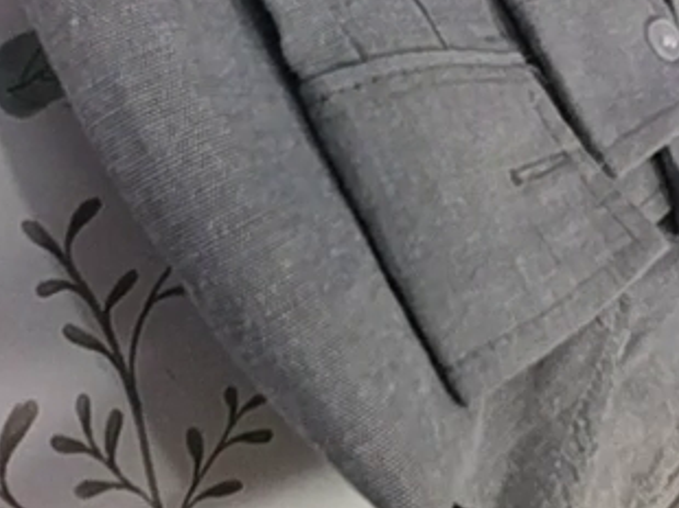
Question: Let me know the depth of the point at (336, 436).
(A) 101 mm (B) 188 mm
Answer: (A)

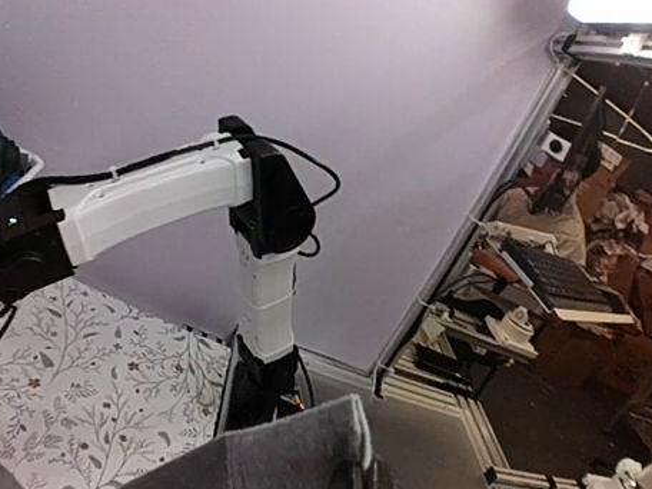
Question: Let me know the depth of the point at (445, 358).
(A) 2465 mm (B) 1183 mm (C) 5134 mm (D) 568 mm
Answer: (B)

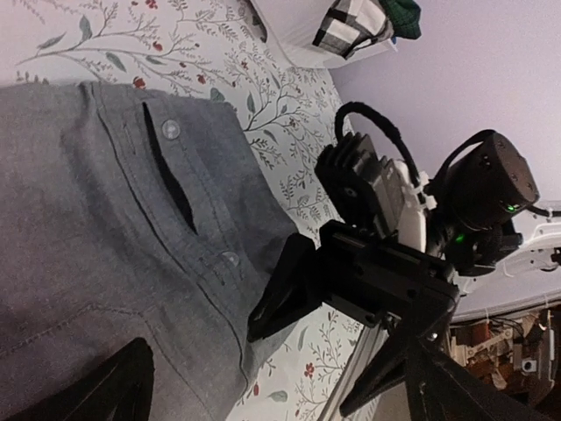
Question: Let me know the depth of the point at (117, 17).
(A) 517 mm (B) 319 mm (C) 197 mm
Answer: (C)

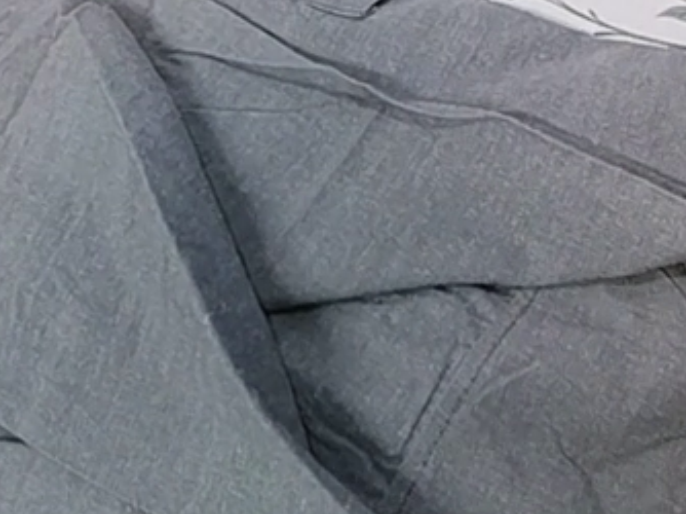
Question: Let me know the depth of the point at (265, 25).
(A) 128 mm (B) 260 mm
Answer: (B)

